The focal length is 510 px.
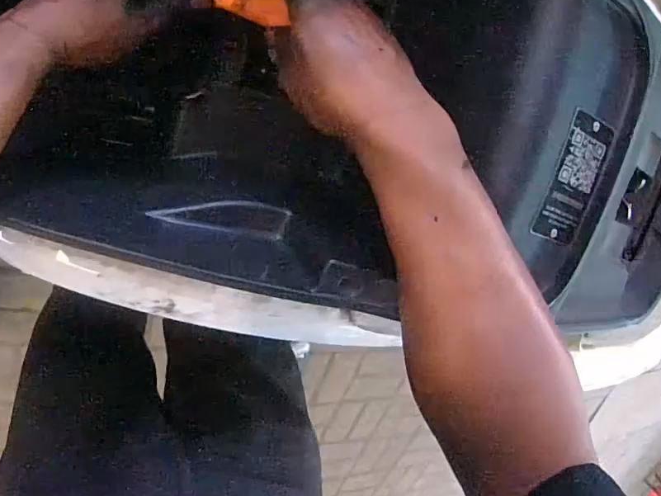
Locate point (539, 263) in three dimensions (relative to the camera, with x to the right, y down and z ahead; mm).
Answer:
(142, 9, 318)

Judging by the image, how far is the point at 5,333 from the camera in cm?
116.1

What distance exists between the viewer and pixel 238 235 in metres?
0.322

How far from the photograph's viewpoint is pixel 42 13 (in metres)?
0.237

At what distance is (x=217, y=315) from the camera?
32.8 centimetres

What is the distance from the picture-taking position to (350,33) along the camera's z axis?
10.40 inches

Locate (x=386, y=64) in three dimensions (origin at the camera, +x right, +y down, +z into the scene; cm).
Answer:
(3.5, -9.8, 26.5)

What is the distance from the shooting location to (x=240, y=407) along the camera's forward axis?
0.556 metres

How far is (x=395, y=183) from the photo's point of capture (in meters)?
0.260

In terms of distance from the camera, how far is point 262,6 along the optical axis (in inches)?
12.62

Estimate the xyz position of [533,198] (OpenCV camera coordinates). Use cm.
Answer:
(13.0, -3.0, 30.2)

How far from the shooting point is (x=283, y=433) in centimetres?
55.6
